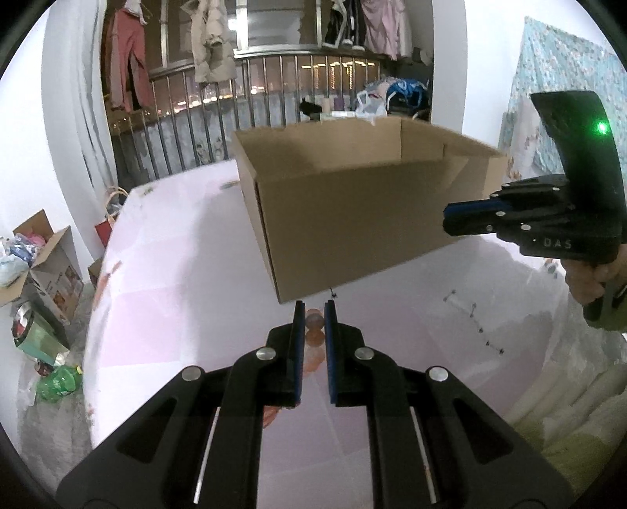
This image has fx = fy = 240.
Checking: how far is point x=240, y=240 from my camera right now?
About 27.7 centimetres
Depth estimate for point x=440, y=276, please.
About 21.8 centimetres
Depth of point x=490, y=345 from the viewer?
About 15.2 centimetres
